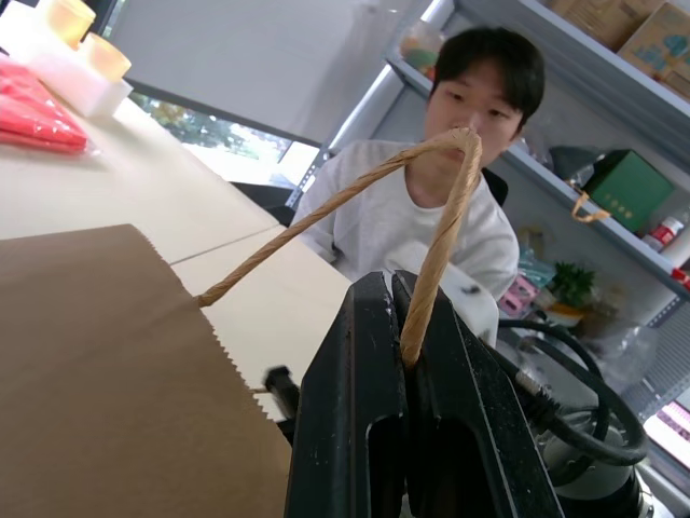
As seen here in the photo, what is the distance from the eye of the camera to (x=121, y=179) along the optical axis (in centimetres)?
50.1

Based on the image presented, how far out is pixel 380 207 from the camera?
2.798 ft

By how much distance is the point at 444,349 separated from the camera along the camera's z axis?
6.4 cm

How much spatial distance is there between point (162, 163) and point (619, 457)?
2.016ft

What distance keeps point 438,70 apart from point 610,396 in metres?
0.641

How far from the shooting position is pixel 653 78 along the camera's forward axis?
1272mm

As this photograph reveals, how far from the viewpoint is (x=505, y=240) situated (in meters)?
0.808

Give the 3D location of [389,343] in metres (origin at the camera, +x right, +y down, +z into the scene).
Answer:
(0.007, 0.013, 0.065)

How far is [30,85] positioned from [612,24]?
1.573 meters

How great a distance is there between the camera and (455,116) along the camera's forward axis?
707 millimetres

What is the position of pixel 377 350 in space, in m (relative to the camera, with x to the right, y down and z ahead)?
(0.005, 0.014, 0.064)

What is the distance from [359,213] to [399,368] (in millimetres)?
841

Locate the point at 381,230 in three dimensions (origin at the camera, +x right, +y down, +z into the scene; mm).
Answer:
(69, -54, 854)

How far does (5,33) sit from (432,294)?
0.687 meters

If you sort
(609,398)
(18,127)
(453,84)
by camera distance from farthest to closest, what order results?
(453,84) > (18,127) > (609,398)

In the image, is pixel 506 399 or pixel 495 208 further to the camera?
pixel 495 208

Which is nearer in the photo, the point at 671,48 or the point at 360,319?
the point at 360,319

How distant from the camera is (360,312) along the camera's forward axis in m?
0.072

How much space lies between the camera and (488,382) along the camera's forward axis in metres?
0.063

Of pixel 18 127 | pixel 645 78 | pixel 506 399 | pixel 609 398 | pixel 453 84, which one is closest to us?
pixel 506 399

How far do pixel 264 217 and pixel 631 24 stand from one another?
1373 millimetres

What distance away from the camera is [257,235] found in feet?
2.032

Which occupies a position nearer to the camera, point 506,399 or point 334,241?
point 506,399
